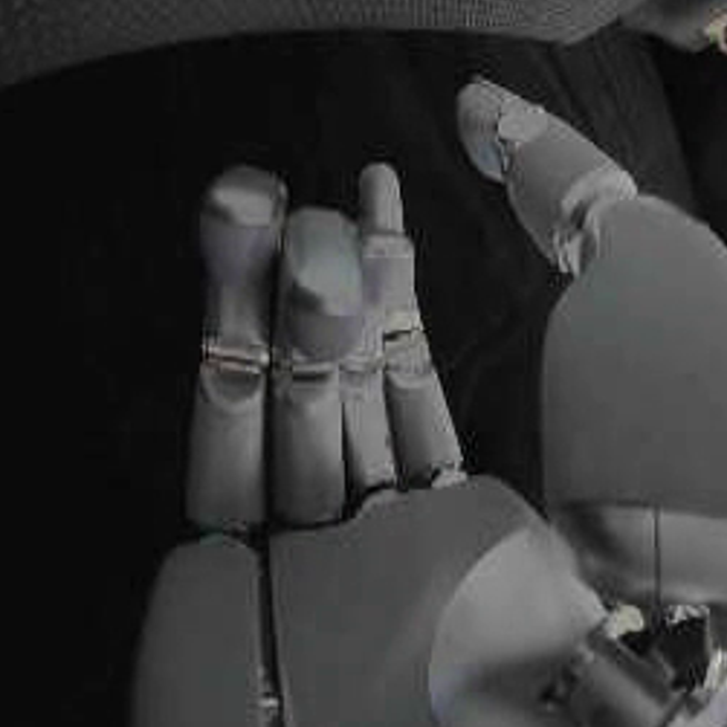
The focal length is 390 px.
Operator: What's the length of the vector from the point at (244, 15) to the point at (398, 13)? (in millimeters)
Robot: 152 millimeters
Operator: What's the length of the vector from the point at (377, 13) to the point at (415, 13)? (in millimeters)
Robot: 48 millimeters
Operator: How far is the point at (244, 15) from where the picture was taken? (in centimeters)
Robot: 22 centimeters
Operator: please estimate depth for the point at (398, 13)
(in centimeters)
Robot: 29 centimeters
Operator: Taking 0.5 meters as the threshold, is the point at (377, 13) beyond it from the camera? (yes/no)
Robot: No
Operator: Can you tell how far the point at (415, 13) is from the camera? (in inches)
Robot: 12 inches
